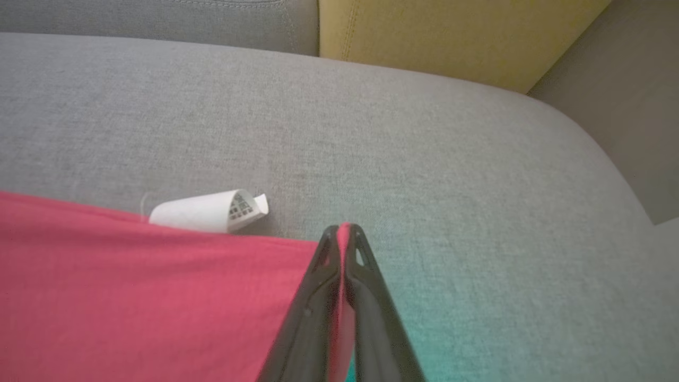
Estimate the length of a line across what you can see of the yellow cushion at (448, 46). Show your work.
Real size ≈ 31.3 cm
Endpoints: (320, 46), (568, 46)
Size in pixels = 568 - 320 = 248 px
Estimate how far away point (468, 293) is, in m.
0.128
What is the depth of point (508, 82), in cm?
34.4
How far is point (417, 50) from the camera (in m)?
0.298
